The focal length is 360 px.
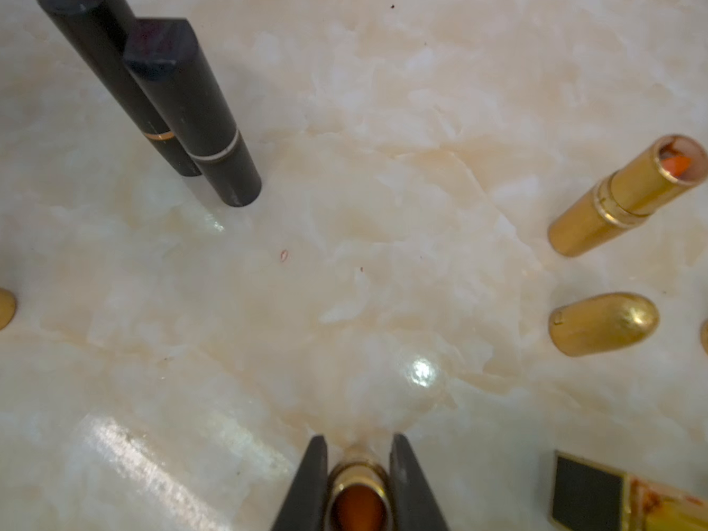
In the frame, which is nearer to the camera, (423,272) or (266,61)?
(423,272)

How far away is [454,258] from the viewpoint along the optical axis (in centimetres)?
15.4

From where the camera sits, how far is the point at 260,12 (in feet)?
0.640

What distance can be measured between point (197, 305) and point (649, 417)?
0.183m

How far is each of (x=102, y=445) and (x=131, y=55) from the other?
4.95 inches

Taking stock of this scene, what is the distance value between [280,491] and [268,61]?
7.28 inches

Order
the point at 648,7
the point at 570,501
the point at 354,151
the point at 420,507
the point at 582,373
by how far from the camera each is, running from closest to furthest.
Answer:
1. the point at 420,507
2. the point at 570,501
3. the point at 582,373
4. the point at 354,151
5. the point at 648,7

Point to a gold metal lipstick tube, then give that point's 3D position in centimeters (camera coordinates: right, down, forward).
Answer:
[359, 520], at (0.1, 4.9, 7.5)

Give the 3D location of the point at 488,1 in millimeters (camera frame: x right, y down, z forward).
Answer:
(77, -140, 199)

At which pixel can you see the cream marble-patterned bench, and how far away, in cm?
[356,174], 16.6 cm

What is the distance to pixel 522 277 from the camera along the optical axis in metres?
0.152

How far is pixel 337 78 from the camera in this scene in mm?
182

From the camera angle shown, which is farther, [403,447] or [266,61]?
[266,61]

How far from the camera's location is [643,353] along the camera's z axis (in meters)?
0.143

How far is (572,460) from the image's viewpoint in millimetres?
123

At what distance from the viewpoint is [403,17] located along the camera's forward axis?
195mm

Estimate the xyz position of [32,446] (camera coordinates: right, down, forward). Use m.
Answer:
(-0.119, 0.062, 0.134)

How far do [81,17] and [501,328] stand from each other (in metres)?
0.167

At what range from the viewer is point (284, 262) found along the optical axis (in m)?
0.154
